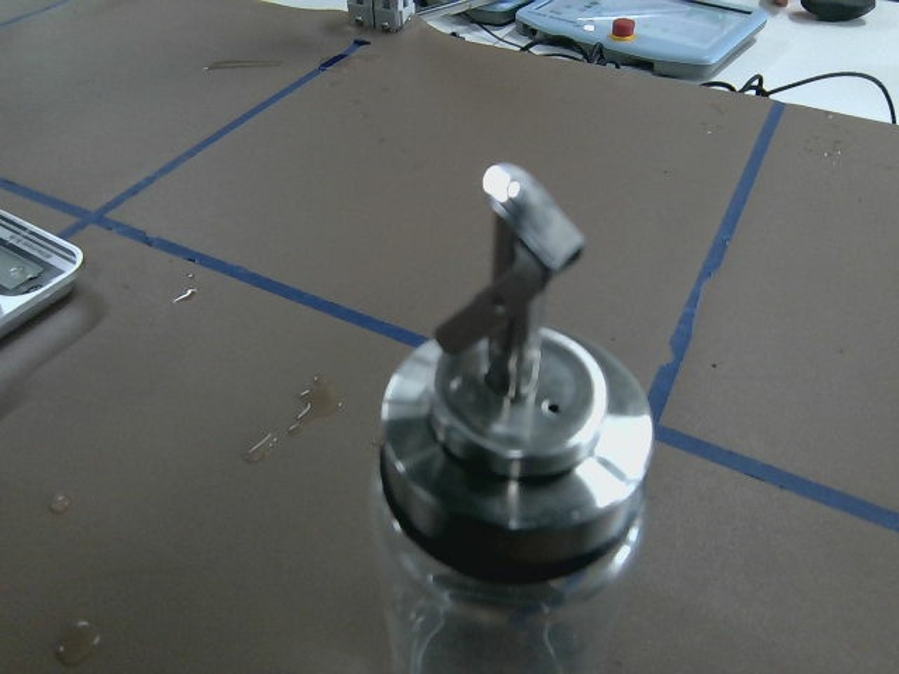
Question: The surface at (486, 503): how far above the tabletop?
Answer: 14.9 cm

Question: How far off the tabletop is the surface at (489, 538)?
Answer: 14.3 cm

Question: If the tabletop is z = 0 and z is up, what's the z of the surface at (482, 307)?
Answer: 18.7 cm

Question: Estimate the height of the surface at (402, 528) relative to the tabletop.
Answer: 13.7 cm

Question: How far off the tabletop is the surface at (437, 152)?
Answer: 0.0 cm

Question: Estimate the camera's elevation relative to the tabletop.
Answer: 26.3 cm

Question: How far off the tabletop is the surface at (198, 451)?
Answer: 0.0 cm

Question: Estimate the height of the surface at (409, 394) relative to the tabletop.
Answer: 15.8 cm

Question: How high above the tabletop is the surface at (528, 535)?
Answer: 14.6 cm

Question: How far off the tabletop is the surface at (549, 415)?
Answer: 16.1 cm

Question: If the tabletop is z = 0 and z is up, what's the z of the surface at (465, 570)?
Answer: 13.1 cm

